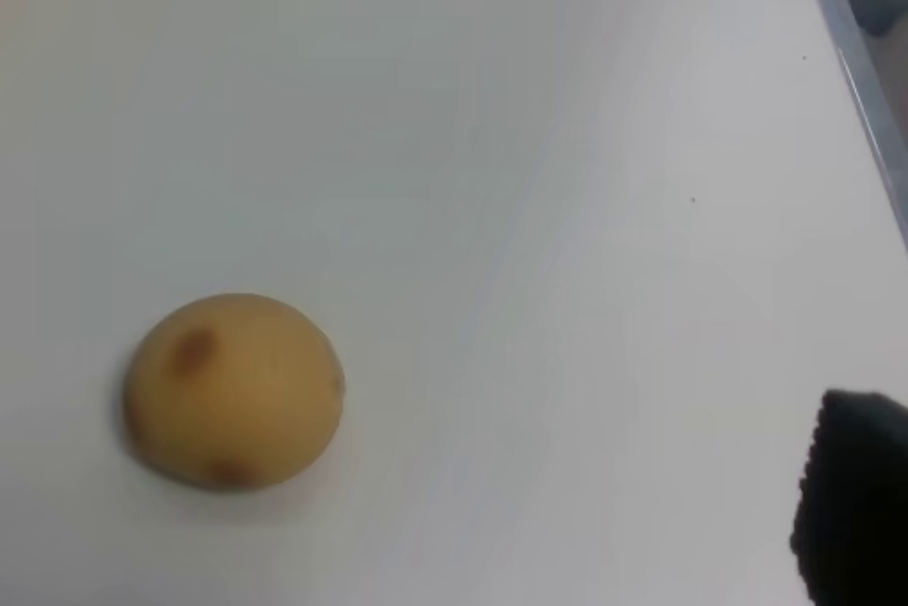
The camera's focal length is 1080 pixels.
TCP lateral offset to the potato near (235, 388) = 31 mm to the left.
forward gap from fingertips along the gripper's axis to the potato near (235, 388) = 199 mm.
